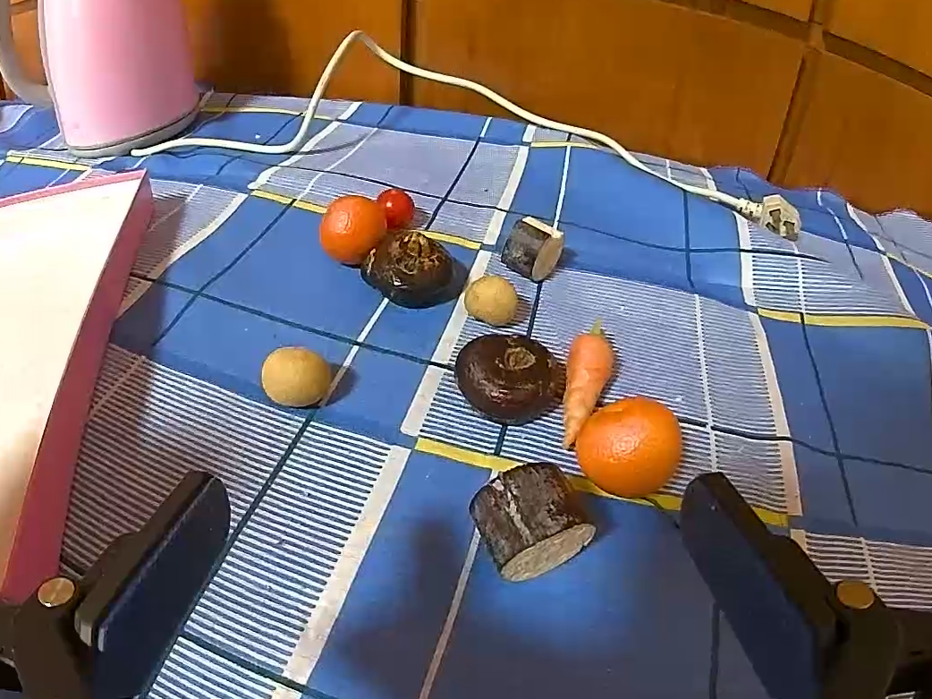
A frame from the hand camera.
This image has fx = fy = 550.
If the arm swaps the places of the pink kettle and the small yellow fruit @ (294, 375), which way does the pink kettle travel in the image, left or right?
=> right
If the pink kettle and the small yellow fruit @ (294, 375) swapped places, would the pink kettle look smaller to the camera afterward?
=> no
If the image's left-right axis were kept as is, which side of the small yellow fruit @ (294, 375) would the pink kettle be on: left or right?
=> left
